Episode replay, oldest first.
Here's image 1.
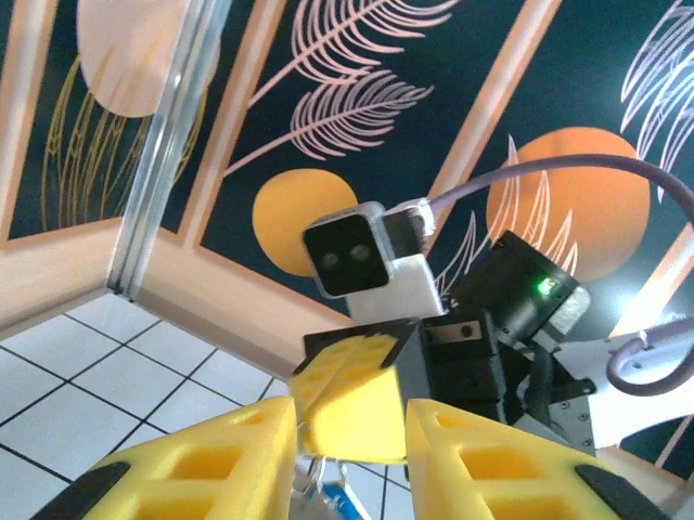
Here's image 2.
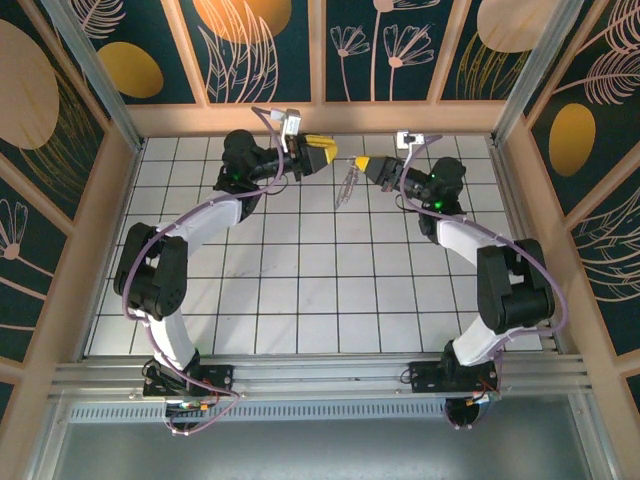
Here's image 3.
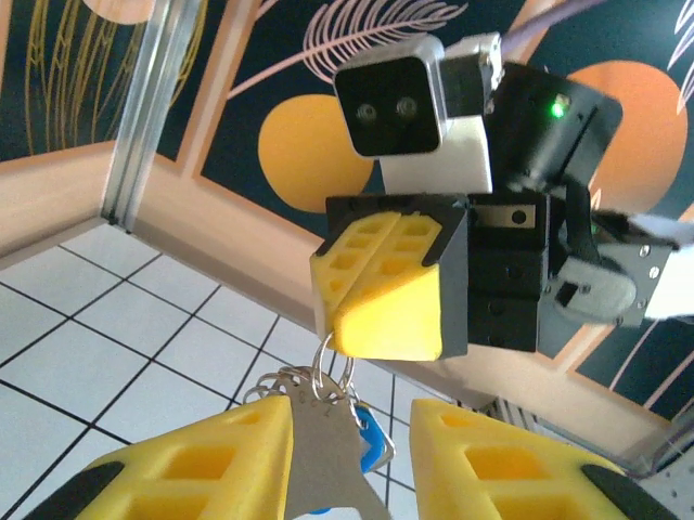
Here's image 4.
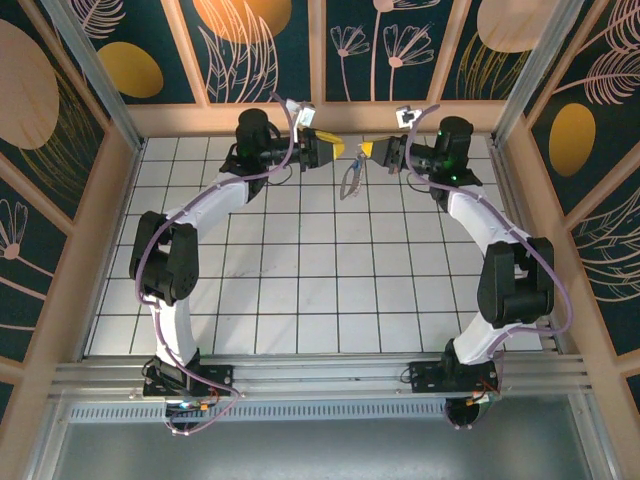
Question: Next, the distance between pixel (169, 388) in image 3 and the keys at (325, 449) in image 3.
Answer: Approximately 15.0 inches.

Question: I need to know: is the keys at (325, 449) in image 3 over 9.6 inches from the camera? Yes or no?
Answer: No.

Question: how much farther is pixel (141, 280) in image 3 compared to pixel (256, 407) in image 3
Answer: Approximately 19.3 inches.

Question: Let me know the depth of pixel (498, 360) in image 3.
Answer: Approximately 28.9 inches.

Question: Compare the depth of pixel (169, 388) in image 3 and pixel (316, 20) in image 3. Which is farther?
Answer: Pixel (316, 20) in image 3.

